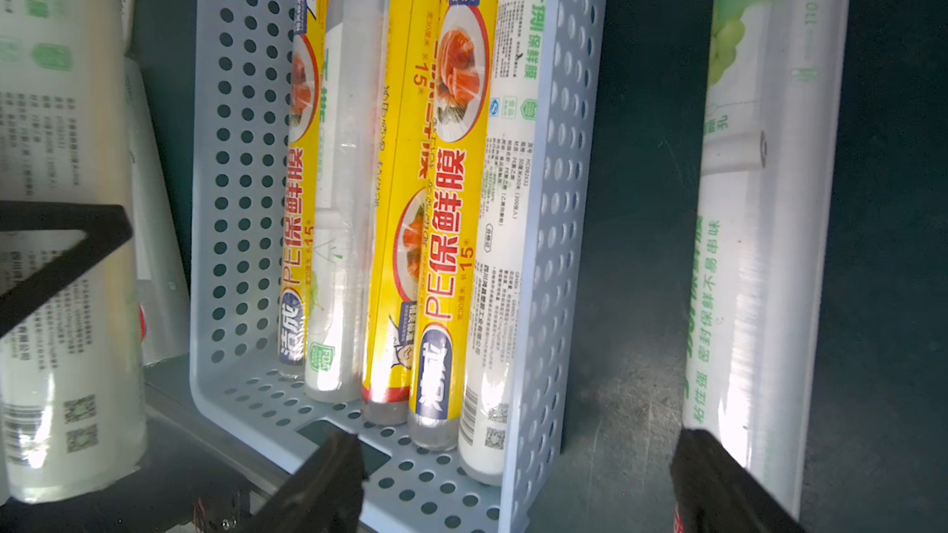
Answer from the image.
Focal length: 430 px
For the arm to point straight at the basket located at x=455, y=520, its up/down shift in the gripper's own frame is thirteen centimetres down.
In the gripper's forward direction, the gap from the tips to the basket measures seven centimetres.
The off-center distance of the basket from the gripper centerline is three centimetres to the left.
